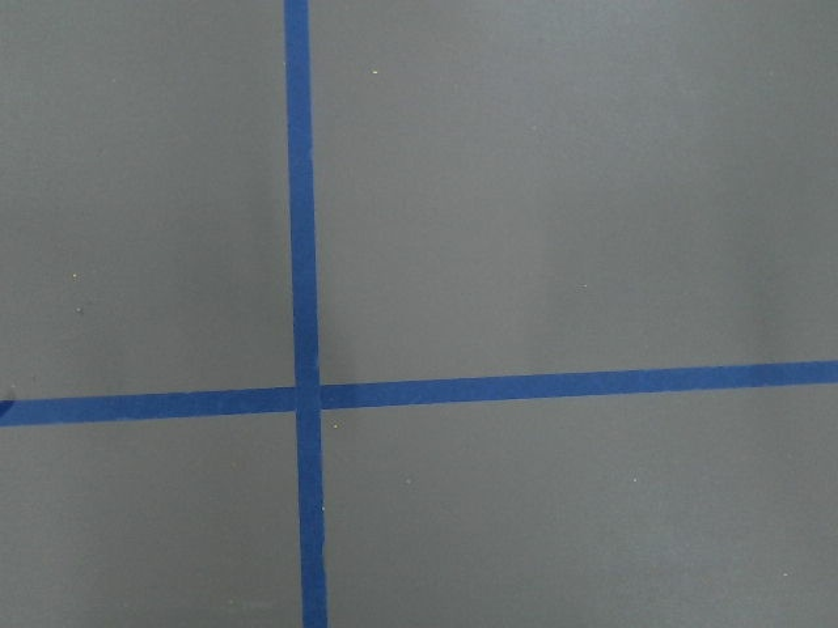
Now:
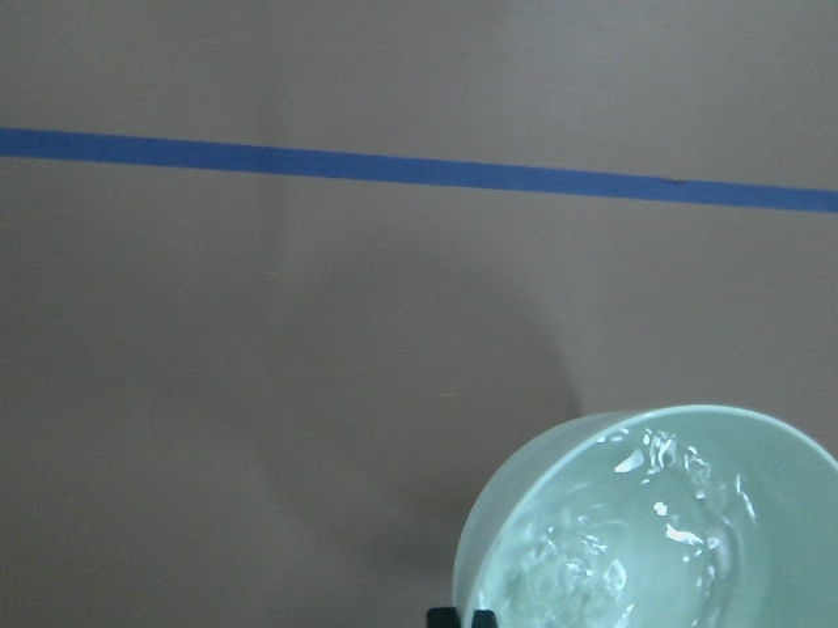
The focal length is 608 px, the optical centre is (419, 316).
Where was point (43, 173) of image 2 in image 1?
[540, 409]
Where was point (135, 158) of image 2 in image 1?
[607, 387]
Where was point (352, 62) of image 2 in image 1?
[765, 279]
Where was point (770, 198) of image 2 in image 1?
out of view
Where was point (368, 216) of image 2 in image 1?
[792, 408]
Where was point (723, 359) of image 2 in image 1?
out of view
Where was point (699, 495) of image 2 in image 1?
out of view
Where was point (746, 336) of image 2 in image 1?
out of view
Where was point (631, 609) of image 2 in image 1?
out of view
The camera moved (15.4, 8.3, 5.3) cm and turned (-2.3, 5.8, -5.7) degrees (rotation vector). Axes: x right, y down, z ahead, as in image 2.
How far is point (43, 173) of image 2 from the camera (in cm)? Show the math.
Same point in image 1: (540, 409)
Lens distortion: small
With the camera's turn undone = (540, 409) rotated by (2.3, -5.8, 5.7) degrees = (468, 391)
Disparity in x = 468 - 43 = 425 px
Pixels from centre = 468 - 419 = 49 px
Depth = (focal length · move right - pixels from centre · move ahead) / disparity = (608 · 15.4 - 49 · 5.3) / 425 = (9363.2 - 259.7) / 425 = 9103.5 / 425 = 21.4 cm
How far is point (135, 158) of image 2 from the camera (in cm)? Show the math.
Same point in image 1: (607, 387)
Lens distortion: small
With the camera's turn undone = (607, 387) rotated by (2.3, -5.8, 5.7) degrees = (534, 376)
Disparity in x = 534 - 135 = 399 px
Pixels from centre = 534 - 419 = 115 px
Depth = (focal length · move right - pixels from centre · move ahead) / disparity = (608 · 15.4 - 115 · 5.3) / 399 = (9363.2 - 609.5) / 399 = 8753.7 / 399 = 21.9 cm
